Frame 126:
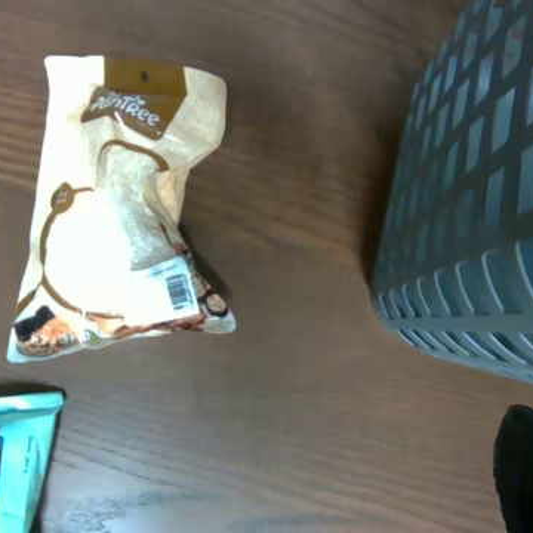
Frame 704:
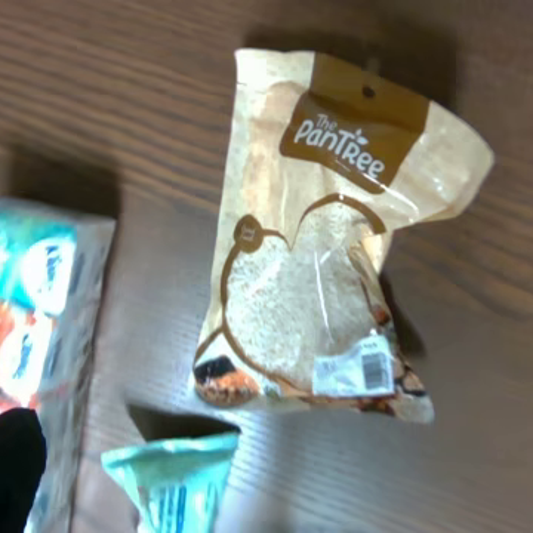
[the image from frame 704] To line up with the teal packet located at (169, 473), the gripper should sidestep left.
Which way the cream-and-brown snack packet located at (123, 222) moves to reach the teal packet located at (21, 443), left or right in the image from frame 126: left.
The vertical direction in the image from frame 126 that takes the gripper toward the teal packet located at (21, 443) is down.
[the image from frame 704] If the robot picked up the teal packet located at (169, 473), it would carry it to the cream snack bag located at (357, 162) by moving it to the right in the frame.
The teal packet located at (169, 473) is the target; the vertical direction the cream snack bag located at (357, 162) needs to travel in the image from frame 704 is down.
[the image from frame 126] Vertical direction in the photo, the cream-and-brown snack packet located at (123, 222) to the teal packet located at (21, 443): down.
